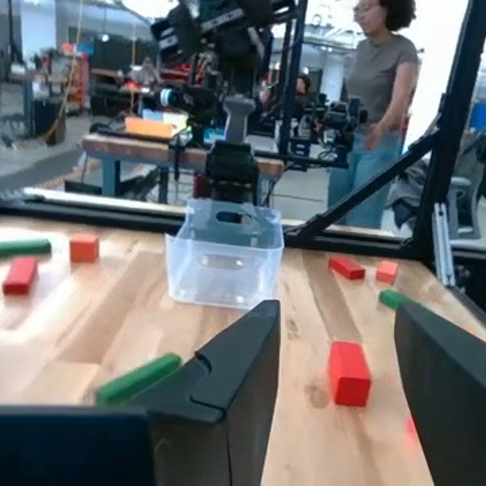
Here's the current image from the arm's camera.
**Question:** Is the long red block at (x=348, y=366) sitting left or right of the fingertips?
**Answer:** right

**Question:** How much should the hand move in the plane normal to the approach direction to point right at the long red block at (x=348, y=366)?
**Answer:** right: 0.028 m, down: 0.179 m

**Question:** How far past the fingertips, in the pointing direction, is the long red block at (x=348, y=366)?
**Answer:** 0.236 m

